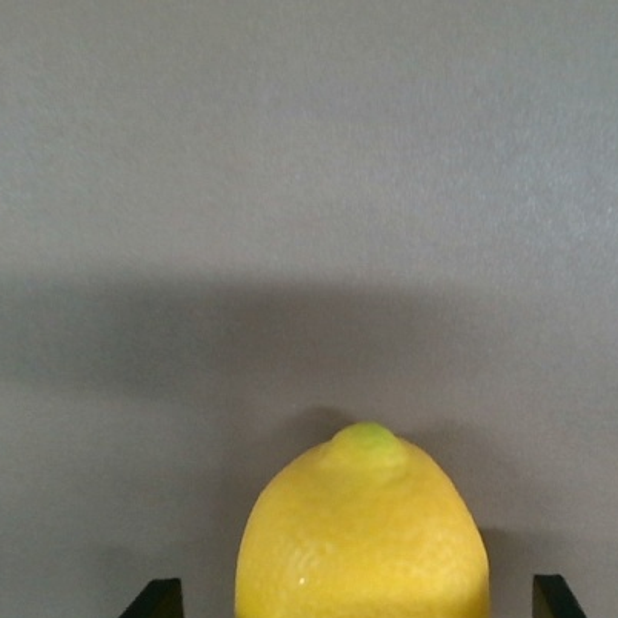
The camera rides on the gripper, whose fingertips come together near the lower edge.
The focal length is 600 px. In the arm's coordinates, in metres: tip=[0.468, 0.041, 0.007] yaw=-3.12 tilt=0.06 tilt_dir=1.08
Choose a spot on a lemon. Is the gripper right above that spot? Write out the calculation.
Lemon: pixel (365, 591)
Going straight down, the gripper lands at: (358, 587)
Gap right in the picture: about 0.005 m
Gap up in the picture: about 0.019 m
Picture right, in the arm's axes = (cos(yaw), sin(yaw)) = (cos(-3.12), sin(-3.12)) = (-1.000, -0.022)
Picture up, in the arm's axes = (-sin(yaw), cos(yaw)) = (0.022, -1.000)
Move = gap right * picture right + gap up * picture up = 0.005 * (-1.000, -0.022) + 0.019 * (0.022, -1.000) = (-0.005, -0.019) m
New position = tip + move = (0.468, 0.041) + (-0.005, -0.019) = (0.463, 0.022) m
Distance to move = sqrt((-0.005)^2 + (-0.019)^2) = 0.01965 m
Lined up (within 0.02 m)? 0.01965 < 0.02, so yes
